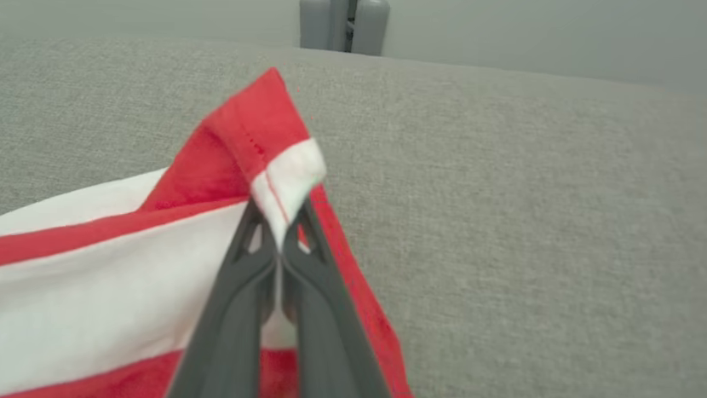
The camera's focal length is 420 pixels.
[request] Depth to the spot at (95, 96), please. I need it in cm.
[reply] 21.3 centimeters
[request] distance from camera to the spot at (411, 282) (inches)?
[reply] 6.7 inches
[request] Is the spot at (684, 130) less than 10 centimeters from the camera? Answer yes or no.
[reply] no
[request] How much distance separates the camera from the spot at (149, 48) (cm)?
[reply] 25.1 centimeters
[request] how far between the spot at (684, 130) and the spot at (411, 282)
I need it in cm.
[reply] 18.1 centimeters
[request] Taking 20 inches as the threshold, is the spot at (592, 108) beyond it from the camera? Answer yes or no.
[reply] no
